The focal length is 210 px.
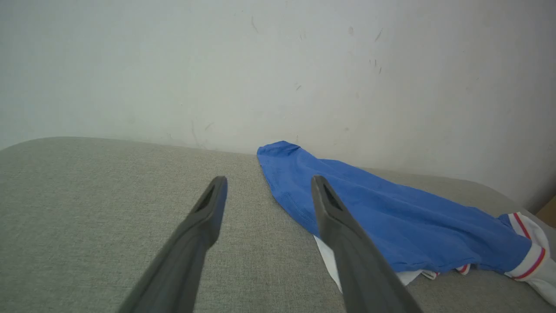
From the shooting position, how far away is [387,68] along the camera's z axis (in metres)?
0.49

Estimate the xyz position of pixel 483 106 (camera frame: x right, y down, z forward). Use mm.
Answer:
(575, -166, 568)

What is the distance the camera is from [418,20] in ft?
1.46

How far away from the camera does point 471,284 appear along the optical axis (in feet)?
0.78

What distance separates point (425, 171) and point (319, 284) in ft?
2.08

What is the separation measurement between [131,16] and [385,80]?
0.56 meters

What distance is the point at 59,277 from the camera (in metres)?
0.17

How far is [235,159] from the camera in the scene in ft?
1.32

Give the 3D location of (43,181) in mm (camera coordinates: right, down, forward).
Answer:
(-306, 20, 262)

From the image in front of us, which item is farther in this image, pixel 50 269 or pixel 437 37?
pixel 437 37

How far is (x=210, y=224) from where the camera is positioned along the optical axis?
0.08m

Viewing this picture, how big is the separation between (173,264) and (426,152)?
74.7 cm

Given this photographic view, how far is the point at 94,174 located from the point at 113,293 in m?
0.20

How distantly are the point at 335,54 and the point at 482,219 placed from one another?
403 mm

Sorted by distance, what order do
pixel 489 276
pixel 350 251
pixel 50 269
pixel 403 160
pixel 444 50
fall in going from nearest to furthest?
pixel 350 251, pixel 50 269, pixel 489 276, pixel 444 50, pixel 403 160

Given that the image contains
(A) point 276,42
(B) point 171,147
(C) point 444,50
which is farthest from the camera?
(C) point 444,50

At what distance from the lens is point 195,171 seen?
1.100 feet

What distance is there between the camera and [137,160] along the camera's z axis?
0.34 metres

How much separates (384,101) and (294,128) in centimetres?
23.7

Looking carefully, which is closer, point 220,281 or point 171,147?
point 220,281

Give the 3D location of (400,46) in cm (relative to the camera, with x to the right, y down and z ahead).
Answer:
(27.6, -26.9, 46.9)

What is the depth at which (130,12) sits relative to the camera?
0.39 m

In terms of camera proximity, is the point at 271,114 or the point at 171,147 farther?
the point at 271,114
